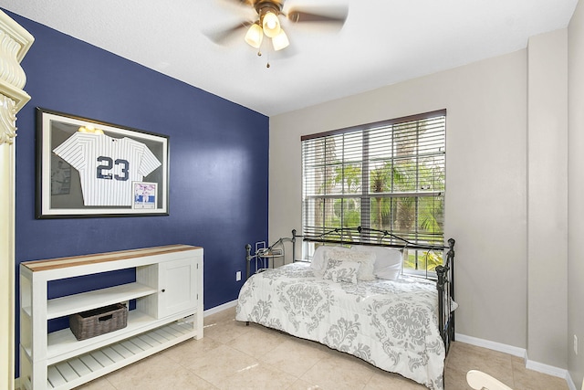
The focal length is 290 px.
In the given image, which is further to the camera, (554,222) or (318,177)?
(318,177)

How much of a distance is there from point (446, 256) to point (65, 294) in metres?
3.40

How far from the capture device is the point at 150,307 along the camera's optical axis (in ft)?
8.83

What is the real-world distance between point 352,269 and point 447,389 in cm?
115

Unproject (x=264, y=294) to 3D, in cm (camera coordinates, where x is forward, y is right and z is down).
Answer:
(304, -29, 103)

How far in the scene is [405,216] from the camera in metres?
3.25

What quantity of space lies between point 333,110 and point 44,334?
3.54 m

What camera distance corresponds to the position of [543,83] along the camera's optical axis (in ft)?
7.82

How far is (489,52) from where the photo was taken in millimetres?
2674

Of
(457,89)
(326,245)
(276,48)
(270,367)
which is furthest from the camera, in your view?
(326,245)

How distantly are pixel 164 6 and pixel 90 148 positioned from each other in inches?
52.7

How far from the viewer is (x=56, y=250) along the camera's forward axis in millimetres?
2344

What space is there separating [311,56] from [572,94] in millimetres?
2045

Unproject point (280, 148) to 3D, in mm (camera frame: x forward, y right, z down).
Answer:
(4367, -170, -692)

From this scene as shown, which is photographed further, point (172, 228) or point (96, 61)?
point (172, 228)

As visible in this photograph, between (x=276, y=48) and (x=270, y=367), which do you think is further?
(x=270, y=367)

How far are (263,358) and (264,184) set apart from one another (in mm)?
2450

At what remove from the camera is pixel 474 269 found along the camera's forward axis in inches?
111

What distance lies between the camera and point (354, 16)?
2168mm

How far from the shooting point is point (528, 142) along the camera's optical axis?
2.44m

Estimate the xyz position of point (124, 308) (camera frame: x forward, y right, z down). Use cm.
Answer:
(245, -140, 95)

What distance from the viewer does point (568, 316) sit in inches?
87.4

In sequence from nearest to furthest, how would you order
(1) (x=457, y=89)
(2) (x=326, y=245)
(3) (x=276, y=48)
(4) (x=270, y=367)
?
(3) (x=276, y=48)
(4) (x=270, y=367)
(1) (x=457, y=89)
(2) (x=326, y=245)
